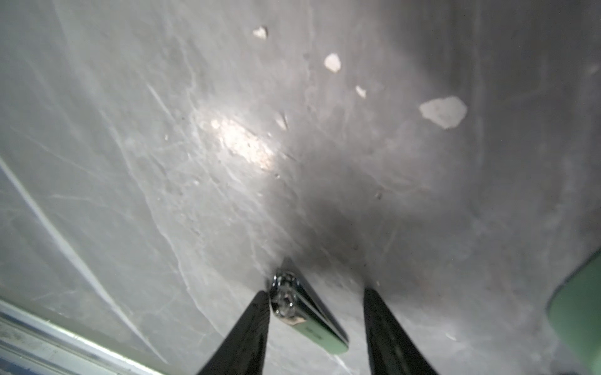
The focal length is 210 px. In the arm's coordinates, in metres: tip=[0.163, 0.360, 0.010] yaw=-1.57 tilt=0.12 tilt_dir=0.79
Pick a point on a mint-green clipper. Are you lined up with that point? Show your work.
Mint-green clipper: pixel (309, 317)
Where the gripper would land: (306, 304)
Gap right in the image ≈ 0.002 m
Gap up in the image ≈ -0.001 m
Image right, in the arm's axes = (cos(yaw), sin(yaw)) = (cos(-1.57), sin(-1.57)) = (0.001, -1.000)
Image up, in the arm's axes = (-sin(yaw), cos(yaw)) = (1.000, 0.001)
Move = gap right × image right + gap up × image up = 0.002 × (0.001, -1.000) + (-0.001) × (1.000, 0.001) = (-0.001, -0.002) m
New position = tip + move = (0.163, 0.360) + (-0.001, -0.002) = (0.162, 0.358) m
Distance to move = √((-0.001)² + (-0.002)²) = 0.002 m
Lined up (within 0.02 m)? 0.002 < 0.02, so yes
